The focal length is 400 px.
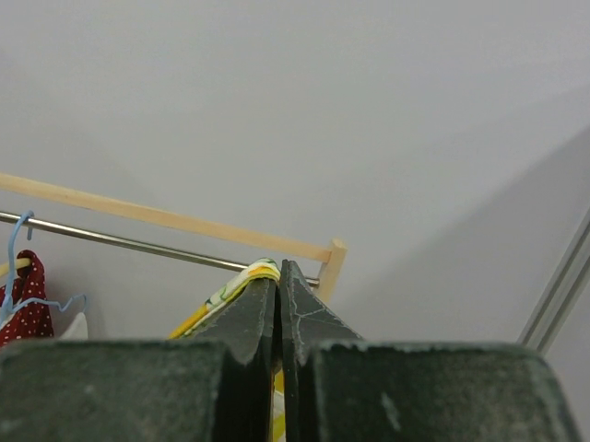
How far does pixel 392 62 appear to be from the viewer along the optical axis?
20.26 inches

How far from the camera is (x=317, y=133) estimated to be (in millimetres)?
538

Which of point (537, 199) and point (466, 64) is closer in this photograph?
point (466, 64)

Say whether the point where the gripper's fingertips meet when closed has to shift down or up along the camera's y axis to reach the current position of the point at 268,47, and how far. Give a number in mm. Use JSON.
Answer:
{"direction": "up", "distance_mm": 237}

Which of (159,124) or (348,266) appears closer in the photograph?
(159,124)

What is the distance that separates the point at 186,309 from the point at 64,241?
0.658ft

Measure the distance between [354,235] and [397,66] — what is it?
0.234 metres

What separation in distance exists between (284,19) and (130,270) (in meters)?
0.404

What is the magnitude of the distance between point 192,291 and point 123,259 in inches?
4.36

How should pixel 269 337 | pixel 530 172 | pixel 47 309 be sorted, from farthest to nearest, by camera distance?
pixel 530 172, pixel 47 309, pixel 269 337

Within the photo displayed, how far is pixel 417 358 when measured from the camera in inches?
1.33

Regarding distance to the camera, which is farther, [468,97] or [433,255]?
[433,255]

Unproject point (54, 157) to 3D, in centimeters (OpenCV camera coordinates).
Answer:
(-32.6, -8.6, 52.8)

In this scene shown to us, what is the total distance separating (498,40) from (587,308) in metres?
0.404

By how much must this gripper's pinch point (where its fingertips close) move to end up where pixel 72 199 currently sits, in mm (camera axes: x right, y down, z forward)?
(-187, -36, 189)

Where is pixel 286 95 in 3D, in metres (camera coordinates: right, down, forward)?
(-0.012, -0.164, 0.521)

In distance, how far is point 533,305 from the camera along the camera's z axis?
63.1cm

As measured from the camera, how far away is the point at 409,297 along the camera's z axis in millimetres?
618

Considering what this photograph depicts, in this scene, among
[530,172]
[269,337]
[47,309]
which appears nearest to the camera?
[269,337]

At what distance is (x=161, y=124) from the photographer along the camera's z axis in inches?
20.61

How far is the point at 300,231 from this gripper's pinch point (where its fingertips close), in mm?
430

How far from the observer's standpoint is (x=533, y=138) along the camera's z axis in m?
0.554

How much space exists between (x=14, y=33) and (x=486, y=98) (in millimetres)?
609

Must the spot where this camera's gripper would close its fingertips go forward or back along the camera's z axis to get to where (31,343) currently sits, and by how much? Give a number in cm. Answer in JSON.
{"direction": "back", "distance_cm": 11.5}

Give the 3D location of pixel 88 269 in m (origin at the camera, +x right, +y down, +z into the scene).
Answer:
(-0.304, 0.071, 0.574)

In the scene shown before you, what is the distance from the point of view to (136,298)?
591 millimetres

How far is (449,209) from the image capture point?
0.579m
